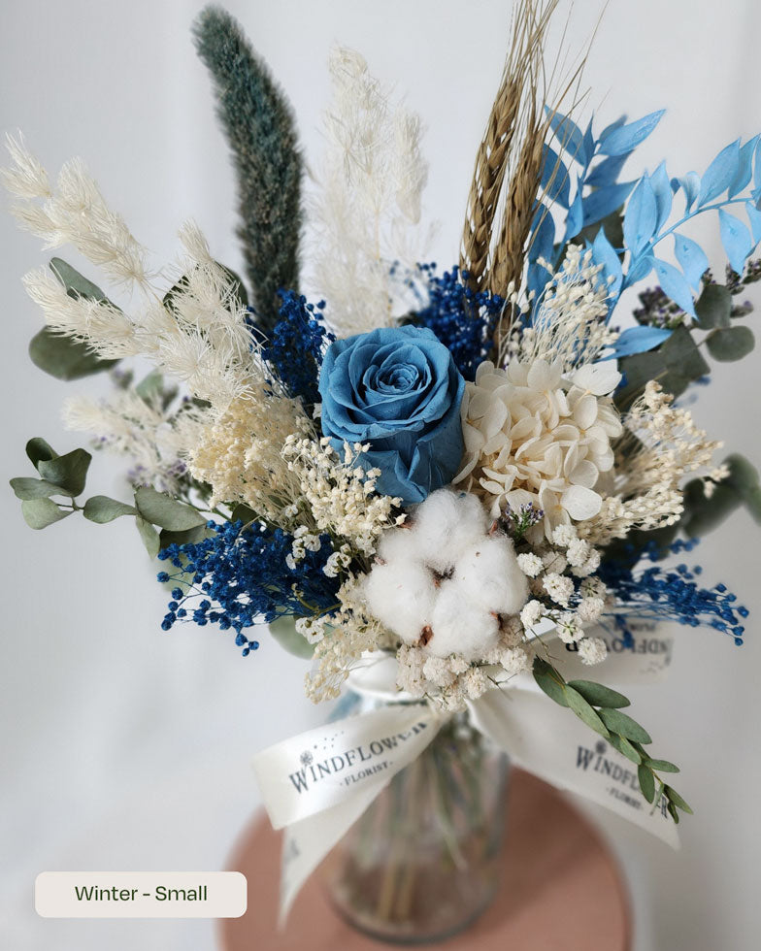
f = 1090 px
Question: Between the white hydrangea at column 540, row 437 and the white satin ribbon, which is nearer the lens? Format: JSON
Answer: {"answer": "white hydrangea"}

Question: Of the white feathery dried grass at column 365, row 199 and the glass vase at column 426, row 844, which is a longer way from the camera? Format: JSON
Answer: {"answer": "glass vase"}

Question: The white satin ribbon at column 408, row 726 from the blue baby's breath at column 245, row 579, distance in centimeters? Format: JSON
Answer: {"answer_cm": 13.7}

